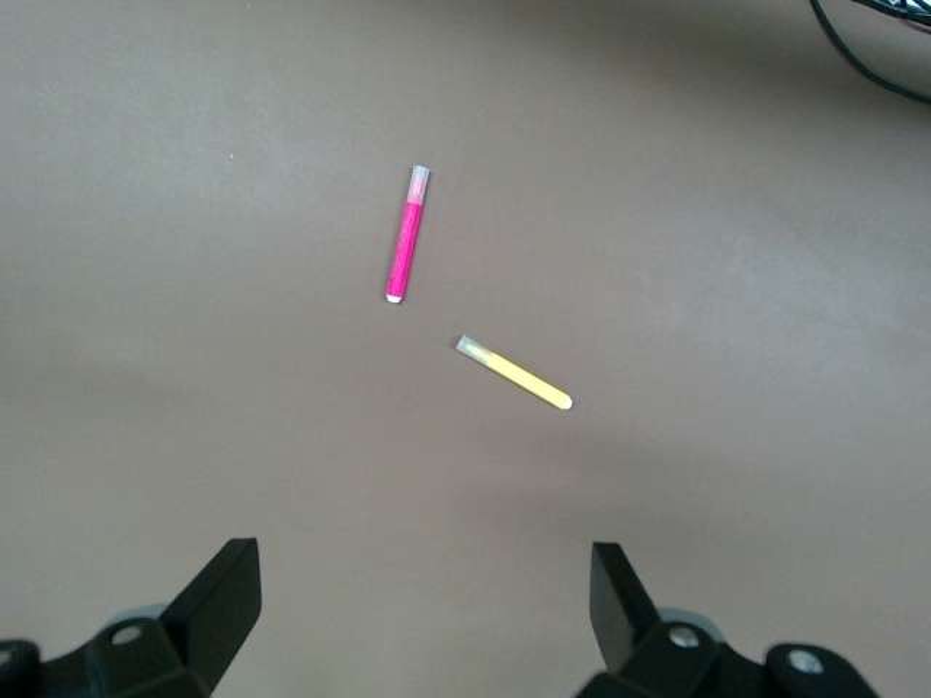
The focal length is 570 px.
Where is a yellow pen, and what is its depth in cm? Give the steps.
Pixel: (470, 348)
Opposite edges: (460, 342), (571, 405)
Apparent size = sqrt((571 - 460)**2 + (405 - 342)**2) = 128 px
Physical size ~ 13.3 cm
Distance from the camera = focal length * physical size / apparent size = 570 * 13.3 / 128 = 59.2 cm
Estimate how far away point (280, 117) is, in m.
0.53
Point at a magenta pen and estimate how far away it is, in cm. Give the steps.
Pixel: (418, 178)
Opposite edges: (393, 301), (423, 167)
Apparent size = sqrt((423 - 393)**2 + (301 - 167)**2) = 137 px
Physical size ~ 13.2 cm
Distance from the camera = focal length * physical size / apparent size = 570 * 13.2 / 137 = 54.9 cm
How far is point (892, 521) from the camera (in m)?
0.62
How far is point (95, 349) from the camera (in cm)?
55.5
